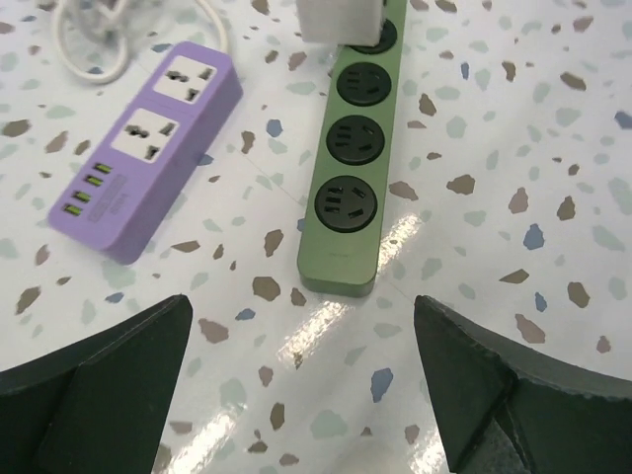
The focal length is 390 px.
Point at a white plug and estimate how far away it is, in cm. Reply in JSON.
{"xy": [330, 22], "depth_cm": 25.2}
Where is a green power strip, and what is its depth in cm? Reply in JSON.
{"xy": [339, 252], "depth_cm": 21.7}
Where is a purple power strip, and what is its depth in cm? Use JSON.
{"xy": [121, 195], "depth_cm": 23.2}
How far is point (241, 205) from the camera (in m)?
0.261
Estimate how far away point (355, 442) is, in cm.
20.9
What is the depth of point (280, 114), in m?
0.286
